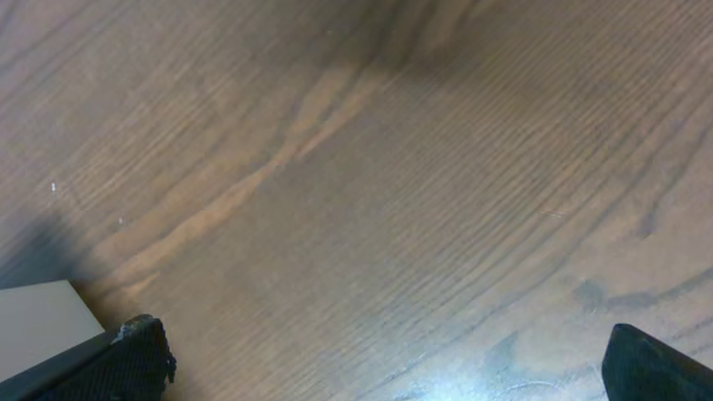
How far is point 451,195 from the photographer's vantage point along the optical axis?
301 millimetres

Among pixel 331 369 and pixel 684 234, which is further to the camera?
pixel 331 369

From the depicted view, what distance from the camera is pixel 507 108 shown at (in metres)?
0.294

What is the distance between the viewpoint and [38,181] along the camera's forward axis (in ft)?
1.273

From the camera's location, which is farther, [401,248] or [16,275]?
[16,275]

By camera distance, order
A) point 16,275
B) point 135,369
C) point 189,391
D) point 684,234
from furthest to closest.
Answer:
point 16,275 → point 189,391 → point 684,234 → point 135,369

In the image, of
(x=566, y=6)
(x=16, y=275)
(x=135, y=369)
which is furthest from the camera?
(x=16, y=275)

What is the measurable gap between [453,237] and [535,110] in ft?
0.326

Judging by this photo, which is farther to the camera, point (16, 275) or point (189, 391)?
point (16, 275)

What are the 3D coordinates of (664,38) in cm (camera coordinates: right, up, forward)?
(19.3, 10.2, 27.1)

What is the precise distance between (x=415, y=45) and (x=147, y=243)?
9.84 inches

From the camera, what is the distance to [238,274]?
338 millimetres

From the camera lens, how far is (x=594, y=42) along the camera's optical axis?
0.282 m

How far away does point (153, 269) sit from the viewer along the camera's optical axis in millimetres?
356

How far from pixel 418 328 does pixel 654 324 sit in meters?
0.145

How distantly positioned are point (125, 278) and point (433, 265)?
239 mm

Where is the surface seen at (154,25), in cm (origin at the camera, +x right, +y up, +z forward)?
(-16.1, 14.0, 36.7)

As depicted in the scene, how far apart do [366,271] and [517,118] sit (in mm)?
144

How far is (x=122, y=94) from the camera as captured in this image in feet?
1.219

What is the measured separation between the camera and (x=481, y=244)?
0.966 ft

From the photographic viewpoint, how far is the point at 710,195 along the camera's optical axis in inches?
10.28

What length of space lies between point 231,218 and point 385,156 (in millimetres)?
123

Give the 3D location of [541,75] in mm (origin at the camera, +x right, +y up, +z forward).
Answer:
(121, 82, 290)
